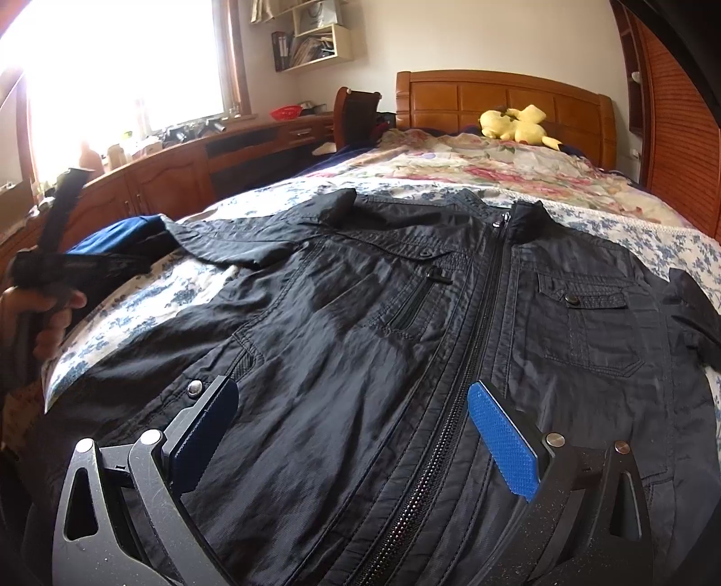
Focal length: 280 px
Give a pixel on a black zip-up jacket, and its distance along the optical axis in inches. (Use "null" if it's out of view.)
(x=406, y=325), 8.6 inches

I'd like the distance from the camera to the yellow plush toy. Measure in inches. Answer in a sentence. (Use "null" if it's out of view.)
The z-distance from the camera to the yellow plush toy is 42.6 inches.

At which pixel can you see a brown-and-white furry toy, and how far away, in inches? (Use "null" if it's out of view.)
null

Which is closer: the spot at pixel (x=512, y=247), the zipper seen at (x=473, y=345)? Answer in a sentence. (Use "null" if it's out of view.)
Comparing how far the spot at pixel (x=512, y=247) and the zipper seen at (x=473, y=345) are from the camera, the nearer is the zipper seen at (x=473, y=345).

